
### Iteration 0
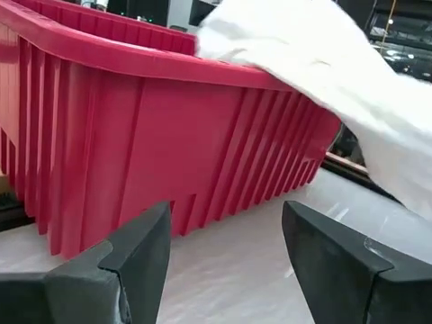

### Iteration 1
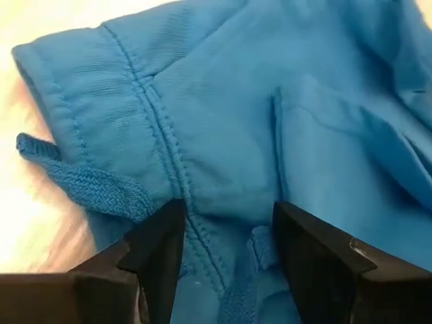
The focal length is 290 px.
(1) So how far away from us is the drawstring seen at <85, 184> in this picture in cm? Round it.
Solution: 10 centimeters.
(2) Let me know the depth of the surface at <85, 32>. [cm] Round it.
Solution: 11 centimeters.
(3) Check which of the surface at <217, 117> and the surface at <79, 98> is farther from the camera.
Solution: The surface at <217, 117>.
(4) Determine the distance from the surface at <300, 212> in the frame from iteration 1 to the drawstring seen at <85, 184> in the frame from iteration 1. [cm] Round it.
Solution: 7 centimeters.
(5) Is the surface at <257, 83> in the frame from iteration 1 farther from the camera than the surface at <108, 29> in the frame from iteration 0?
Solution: No.
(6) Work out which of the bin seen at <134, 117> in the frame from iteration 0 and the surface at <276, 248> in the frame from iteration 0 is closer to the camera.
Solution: The bin seen at <134, 117> in the frame from iteration 0.
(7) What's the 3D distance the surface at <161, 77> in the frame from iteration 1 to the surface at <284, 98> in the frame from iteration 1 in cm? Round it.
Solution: 6 centimeters.
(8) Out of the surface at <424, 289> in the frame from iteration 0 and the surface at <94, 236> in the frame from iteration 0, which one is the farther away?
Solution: The surface at <94, 236> in the frame from iteration 0.
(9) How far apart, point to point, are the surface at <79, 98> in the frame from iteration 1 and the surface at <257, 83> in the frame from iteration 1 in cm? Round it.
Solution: 8 centimeters.
